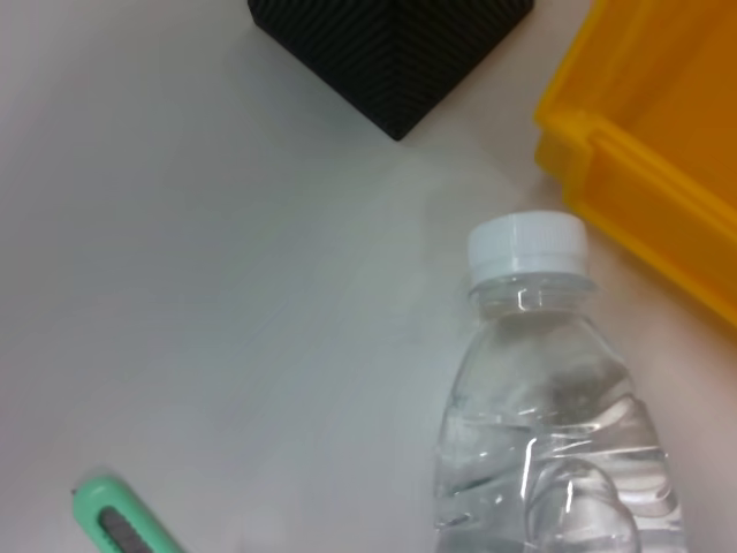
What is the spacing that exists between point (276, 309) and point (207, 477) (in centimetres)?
5.4

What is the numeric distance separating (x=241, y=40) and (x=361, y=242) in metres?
0.087

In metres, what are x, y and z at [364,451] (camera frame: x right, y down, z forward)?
(-0.004, 0.051, 0.208)

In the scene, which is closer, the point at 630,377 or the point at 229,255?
the point at 630,377

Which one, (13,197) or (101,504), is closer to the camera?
(101,504)

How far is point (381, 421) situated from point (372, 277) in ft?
0.148

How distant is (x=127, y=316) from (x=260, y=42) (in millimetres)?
106

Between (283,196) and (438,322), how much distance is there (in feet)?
0.217

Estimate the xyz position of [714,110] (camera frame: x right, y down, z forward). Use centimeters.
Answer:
(11.0, -5.5, 22.9)

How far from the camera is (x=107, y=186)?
0.774ft

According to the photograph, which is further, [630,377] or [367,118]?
[367,118]

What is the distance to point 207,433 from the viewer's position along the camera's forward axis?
8.33 inches

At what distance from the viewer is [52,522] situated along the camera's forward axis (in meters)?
0.207

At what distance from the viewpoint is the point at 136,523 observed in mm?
203

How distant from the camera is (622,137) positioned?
0.164m

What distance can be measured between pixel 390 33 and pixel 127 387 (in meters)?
0.131

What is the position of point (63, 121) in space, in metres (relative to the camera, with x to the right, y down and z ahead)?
(-0.108, -0.054, 0.244)

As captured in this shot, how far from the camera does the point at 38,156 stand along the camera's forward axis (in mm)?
240

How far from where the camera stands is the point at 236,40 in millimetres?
249

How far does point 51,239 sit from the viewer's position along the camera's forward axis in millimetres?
232

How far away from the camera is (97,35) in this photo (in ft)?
0.829
